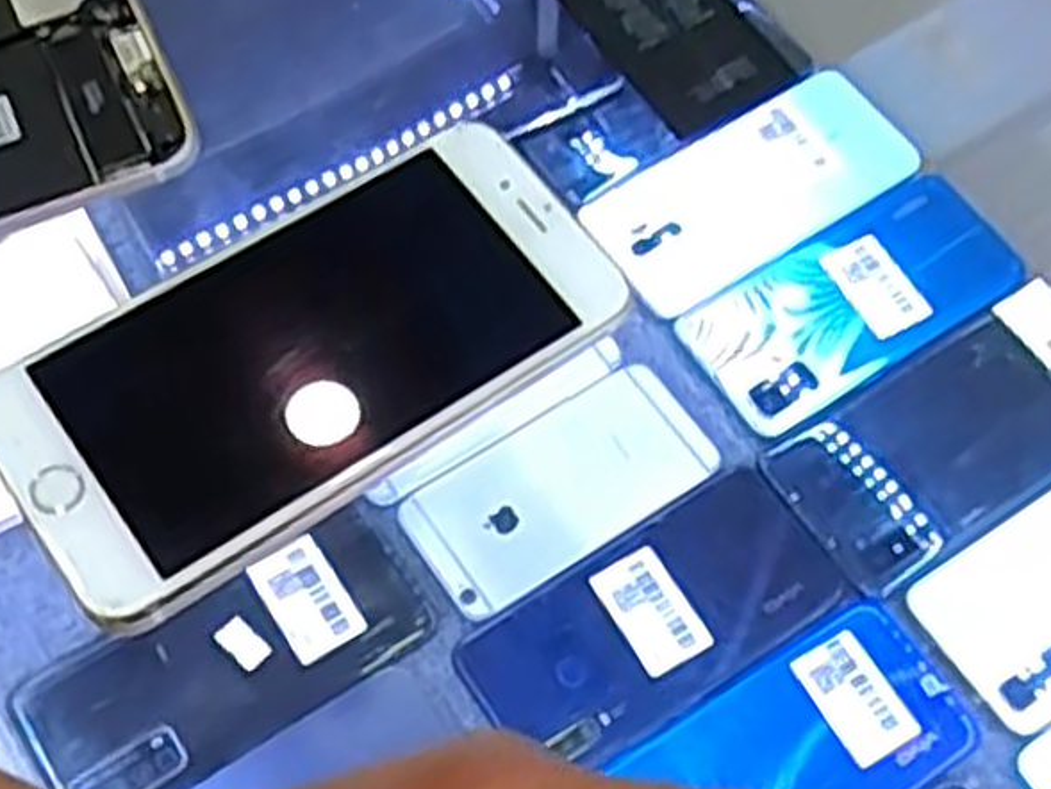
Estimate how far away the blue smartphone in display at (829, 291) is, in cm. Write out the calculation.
Edge pixels: (716, 385), (982, 218)
Physical size ≈ 14.8 cm
Size in pixels = √((982 − 716)² + (385 − 218)²) = 314 px
Focal length ≈ 1340 px
Depth = focal length × physical size ÷ size in pixels = 1340 × 14.8 ÷ 314 = 63.2 cm
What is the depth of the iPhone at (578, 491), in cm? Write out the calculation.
Edge pixels: (428, 566), (682, 407)
Physical size ≈ 13.2 cm
Size in pixels = √((682 − 428)² + (566 − 407)²) = 300 px
Depth = focal length × physical size ÷ size in pixels = 1340 × 13.2 ÷ 300 = 59.0 cm
